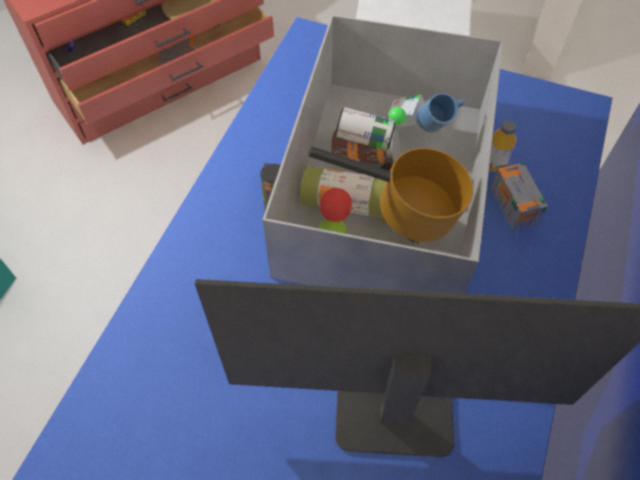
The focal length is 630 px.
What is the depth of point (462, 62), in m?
1.519
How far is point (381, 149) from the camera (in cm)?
143.6
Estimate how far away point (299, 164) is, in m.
1.432
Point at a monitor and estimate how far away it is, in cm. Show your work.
Pixel: (405, 351)
Endpoints: (221, 362), (595, 383)
Size in the image = sqrt((595 - 221)^2 + (383 - 362)^2) = 375 px
Real size: about 60.9 cm
Distance from the camera = focal length * real size / size in the image = 630 * 60.9 / 375 = 102.3 cm
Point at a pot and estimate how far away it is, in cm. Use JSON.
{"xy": [419, 187], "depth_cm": 135.8}
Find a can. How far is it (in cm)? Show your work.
Pixel: (365, 128)
Endpoints: (338, 121), (391, 135)
Size in the image = sqrt((391 - 338)^2 + (135 - 121)^2) = 55 px
Real size: about 11.9 cm
Distance from the camera = focal length * real size / size in the image = 630 * 11.9 / 55 = 136.3 cm
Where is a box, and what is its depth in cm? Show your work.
Pixel: (518, 196)
Endpoints: (504, 167), (533, 225)
Size in the image = sqrt((533 - 504)^2 + (225 - 167)^2) = 65 px
Real size: about 14.6 cm
Distance from the camera = focal length * real size / size in the image = 630 * 14.6 / 65 = 141.5 cm
